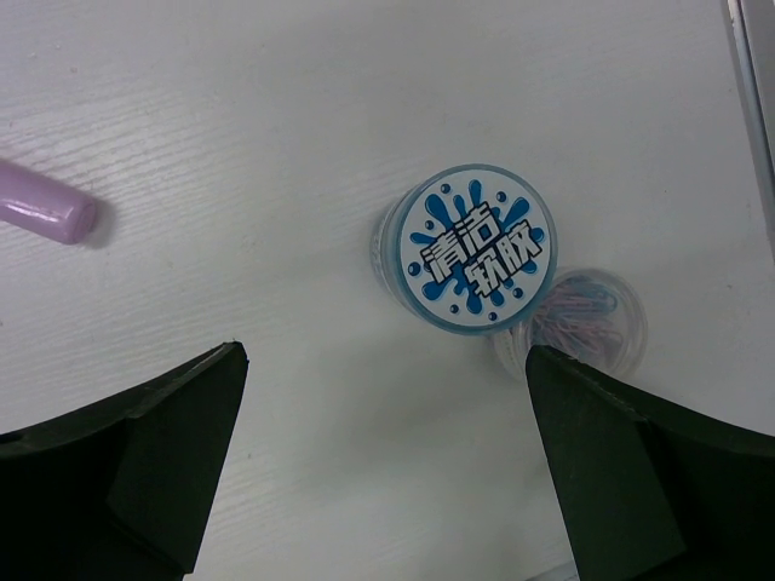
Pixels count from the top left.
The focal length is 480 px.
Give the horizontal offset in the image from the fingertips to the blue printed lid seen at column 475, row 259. 3.4 centimetres to the right
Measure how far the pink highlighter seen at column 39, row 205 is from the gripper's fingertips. 16.6 centimetres
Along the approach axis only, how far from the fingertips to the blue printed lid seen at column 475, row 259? 4.2 centimetres
